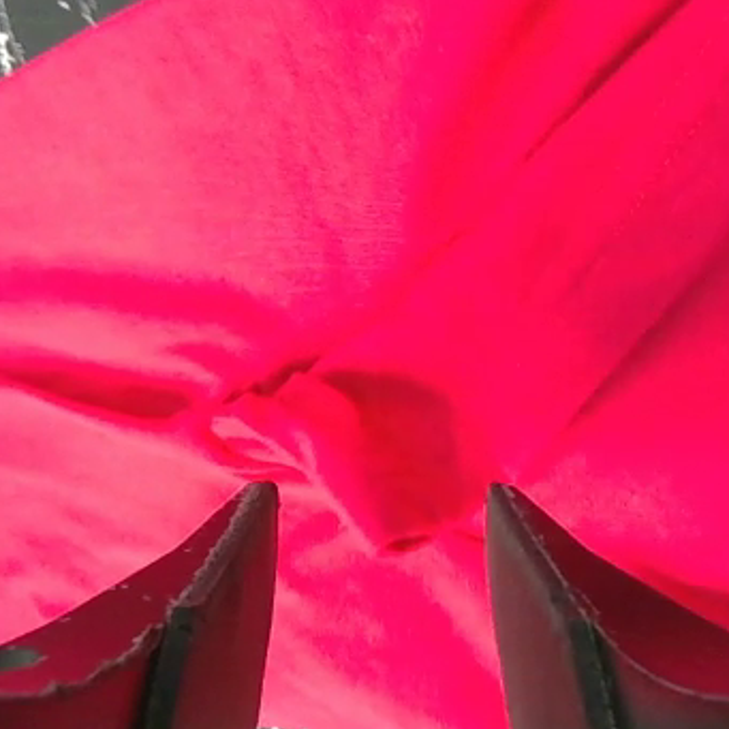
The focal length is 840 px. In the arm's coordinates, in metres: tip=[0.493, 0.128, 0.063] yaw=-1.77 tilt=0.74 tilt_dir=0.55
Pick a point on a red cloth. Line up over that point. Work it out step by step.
Red cloth: at (625, 193)
Where the gripper would land: (469, 431)
Error right in the picture ≈ 0.028 m
Error up in the picture ≈ 0.050 m
Picture right, in the arm's axes = (cos(yaw), sin(yaw)) = (cos(-1.77), sin(-1.77)) = (-0.198, -0.980)
Picture up, in the arm's axes = (-sin(yaw), cos(yaw)) = (0.980, -0.198)
Move = error right × picture right + error up × picture up = 0.028 × (-0.198, -0.980) + 0.050 × (0.980, -0.198) = (0.043, -0.037) m
New position = tip + move = (0.493, 0.128) + (0.043, -0.037) = (0.536, 0.091) m
Distance to move = √(0.043² + (-0.037)²) = 0.057 m
Lined up before moving (within 0.02 m)? 0.057 ≥ 0.02, so no
